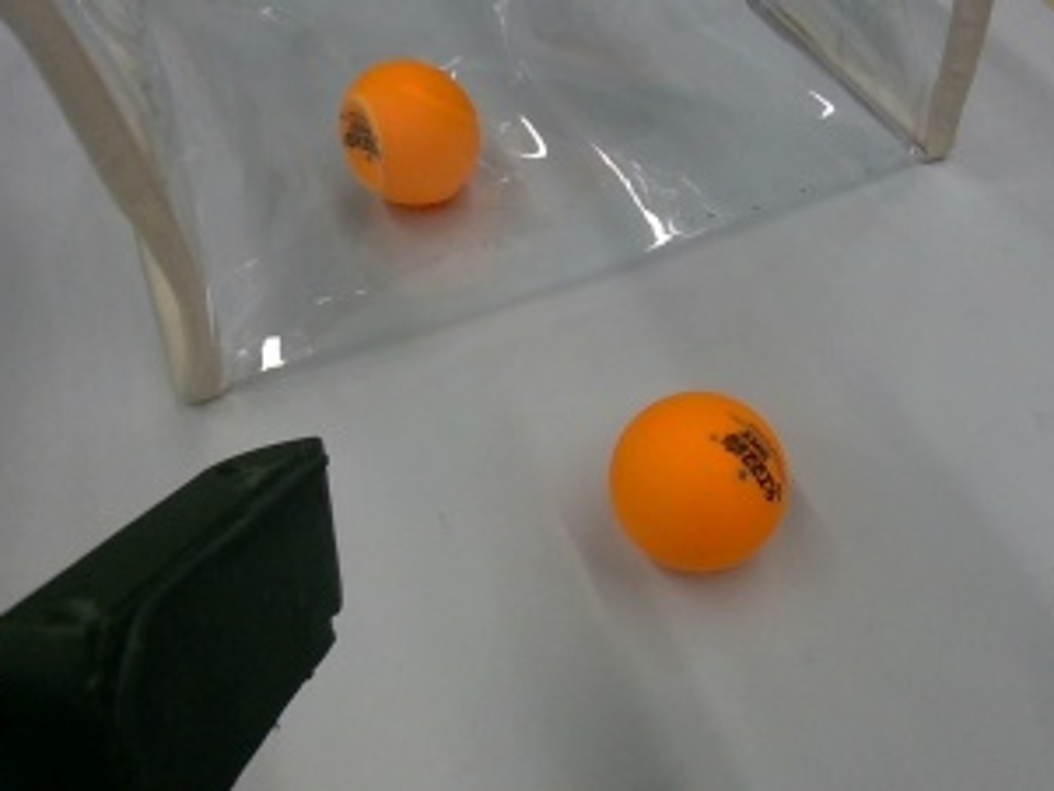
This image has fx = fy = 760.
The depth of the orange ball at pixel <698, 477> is 6.0 inches.
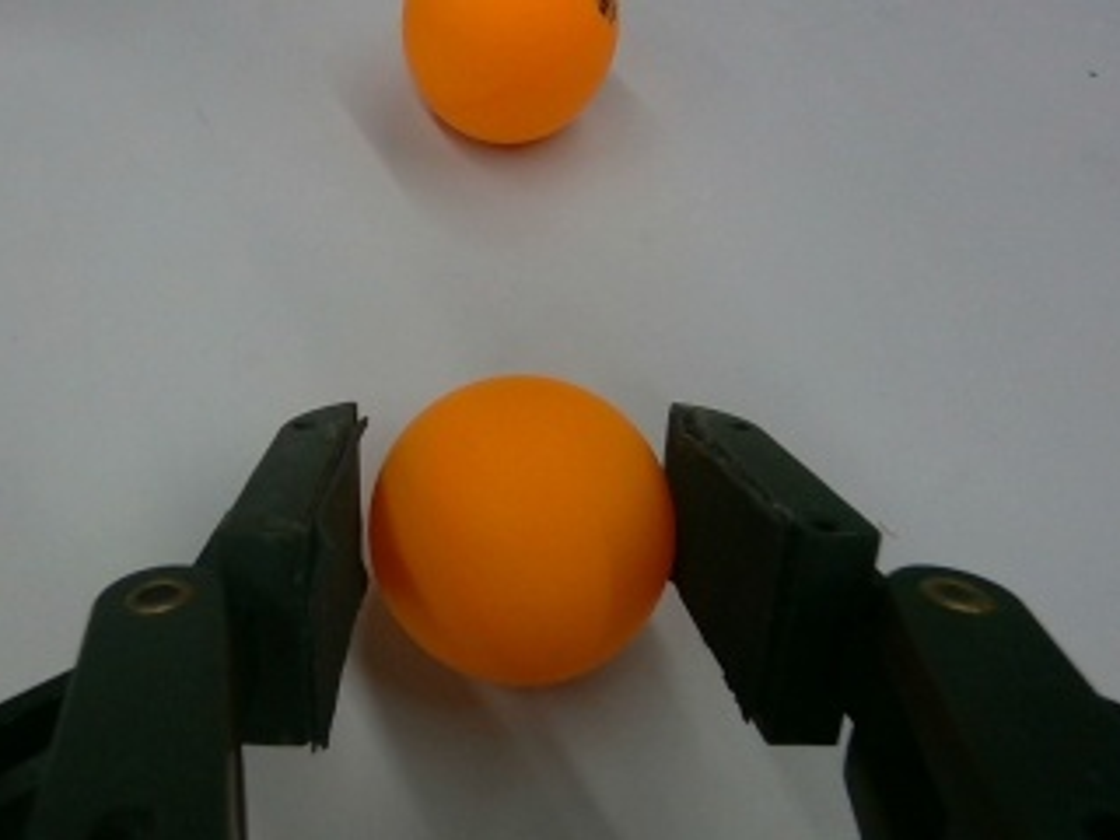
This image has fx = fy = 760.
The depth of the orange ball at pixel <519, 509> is 3.1 inches.
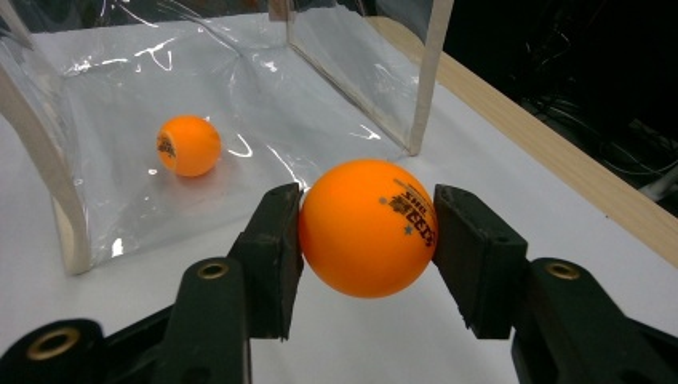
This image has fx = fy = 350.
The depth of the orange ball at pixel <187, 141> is 8.6 inches.
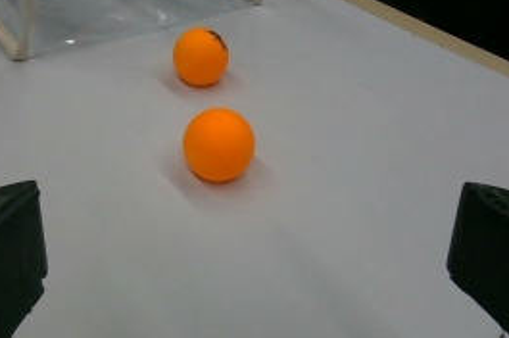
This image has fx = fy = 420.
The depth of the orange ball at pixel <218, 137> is 8.5 inches.
